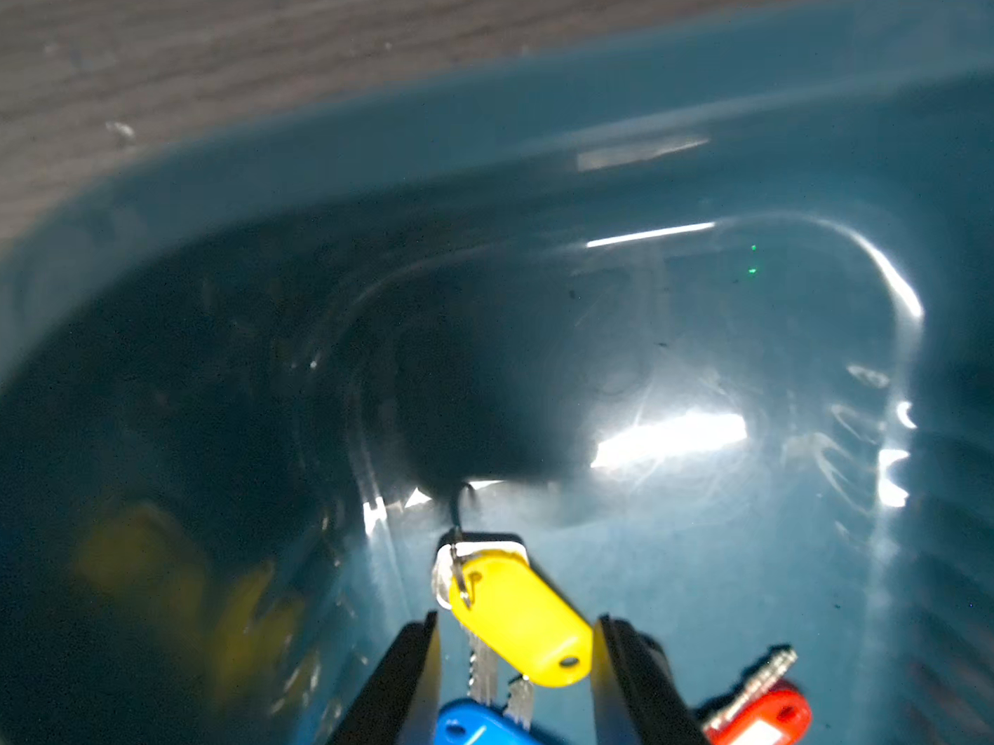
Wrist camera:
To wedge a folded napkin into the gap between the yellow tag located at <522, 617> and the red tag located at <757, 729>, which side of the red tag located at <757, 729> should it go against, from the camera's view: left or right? Left.
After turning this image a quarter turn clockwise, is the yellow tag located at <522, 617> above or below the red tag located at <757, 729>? Above.
